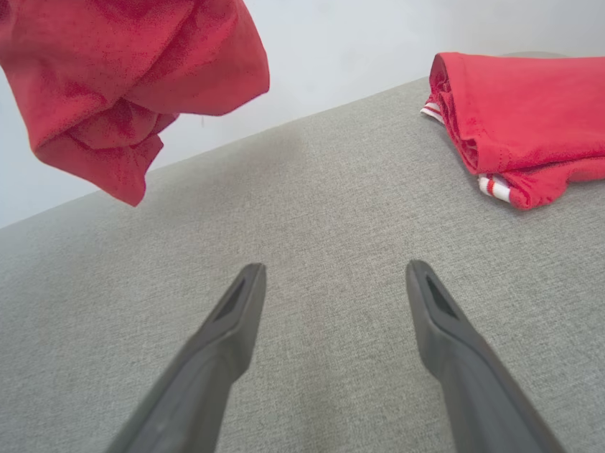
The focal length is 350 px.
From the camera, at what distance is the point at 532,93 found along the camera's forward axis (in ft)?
0.720

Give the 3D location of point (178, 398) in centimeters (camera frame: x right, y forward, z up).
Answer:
(-2.4, 6.8, -3.3)

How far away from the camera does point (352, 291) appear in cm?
17.9

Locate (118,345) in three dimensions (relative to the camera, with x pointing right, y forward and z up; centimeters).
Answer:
(-10.3, 20.3, -6.7)

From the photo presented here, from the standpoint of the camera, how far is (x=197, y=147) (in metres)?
0.623

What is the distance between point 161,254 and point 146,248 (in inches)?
0.82

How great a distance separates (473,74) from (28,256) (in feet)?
1.290

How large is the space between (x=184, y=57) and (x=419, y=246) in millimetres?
174

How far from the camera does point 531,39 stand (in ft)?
1.824

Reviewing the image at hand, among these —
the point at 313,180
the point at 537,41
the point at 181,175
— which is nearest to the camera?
the point at 313,180

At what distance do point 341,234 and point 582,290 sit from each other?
5.05 inches

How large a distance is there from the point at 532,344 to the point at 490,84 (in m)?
0.182

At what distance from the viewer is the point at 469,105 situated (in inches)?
8.99

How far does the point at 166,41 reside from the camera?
0.685ft

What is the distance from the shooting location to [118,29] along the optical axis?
0.201 metres

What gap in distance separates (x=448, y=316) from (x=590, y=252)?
12.2cm

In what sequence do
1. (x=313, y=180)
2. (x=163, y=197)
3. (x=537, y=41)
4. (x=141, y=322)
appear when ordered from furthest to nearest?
(x=537, y=41)
(x=163, y=197)
(x=313, y=180)
(x=141, y=322)

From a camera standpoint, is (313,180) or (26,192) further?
(26,192)

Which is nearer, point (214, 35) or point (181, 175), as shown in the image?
point (214, 35)

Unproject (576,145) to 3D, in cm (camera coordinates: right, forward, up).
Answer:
(15.3, 18.2, 4.7)

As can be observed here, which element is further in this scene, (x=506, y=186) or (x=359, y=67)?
(x=359, y=67)

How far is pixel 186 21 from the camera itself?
0.218 meters

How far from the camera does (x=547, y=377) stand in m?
0.118
